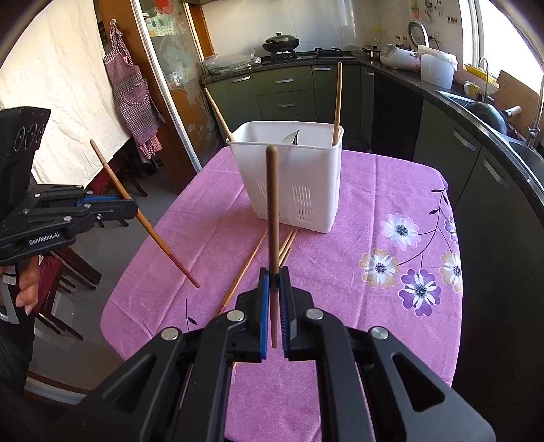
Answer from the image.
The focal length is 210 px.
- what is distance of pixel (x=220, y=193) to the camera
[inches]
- 17.2 in
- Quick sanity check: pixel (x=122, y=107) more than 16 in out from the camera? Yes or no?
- yes
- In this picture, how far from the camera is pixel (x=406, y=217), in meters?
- 0.308 m
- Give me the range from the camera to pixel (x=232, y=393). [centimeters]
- 19.4 cm
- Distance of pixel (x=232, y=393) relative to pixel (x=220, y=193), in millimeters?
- 373 mm
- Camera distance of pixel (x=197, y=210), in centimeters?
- 41.5 cm
